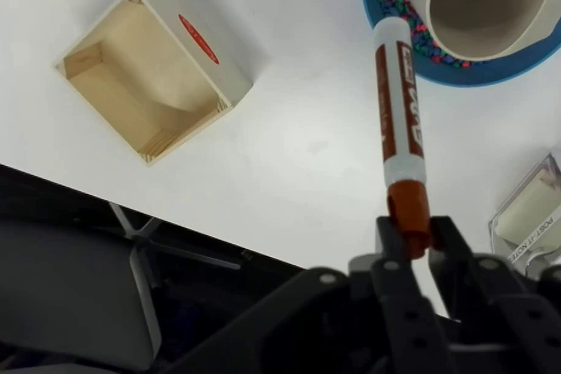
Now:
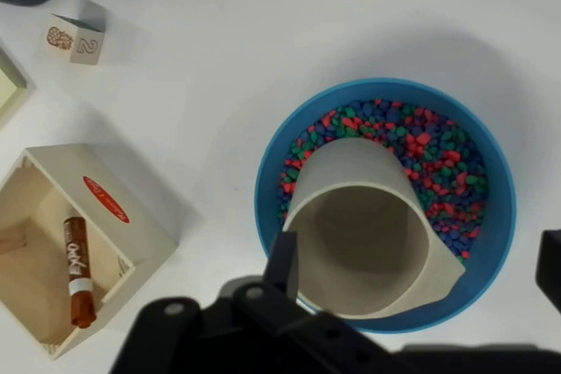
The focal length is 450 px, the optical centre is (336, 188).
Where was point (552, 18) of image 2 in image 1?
out of view
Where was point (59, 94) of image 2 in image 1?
out of view
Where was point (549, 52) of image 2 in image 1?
out of view
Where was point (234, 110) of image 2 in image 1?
out of view
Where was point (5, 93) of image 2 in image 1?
out of view
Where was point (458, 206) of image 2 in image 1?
out of view
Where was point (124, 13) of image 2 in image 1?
out of view
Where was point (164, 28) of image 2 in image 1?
out of view
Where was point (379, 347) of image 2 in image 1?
on the gripper
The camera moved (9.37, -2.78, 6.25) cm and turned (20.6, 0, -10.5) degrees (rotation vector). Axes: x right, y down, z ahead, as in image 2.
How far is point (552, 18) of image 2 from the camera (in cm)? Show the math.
Match in image 1: out of view, so can't triangulate
Estimated depth ≈ 31.1 cm
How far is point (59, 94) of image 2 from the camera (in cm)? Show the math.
Match in image 1: out of view, so can't triangulate
Estimated depth ≈ 41.9 cm
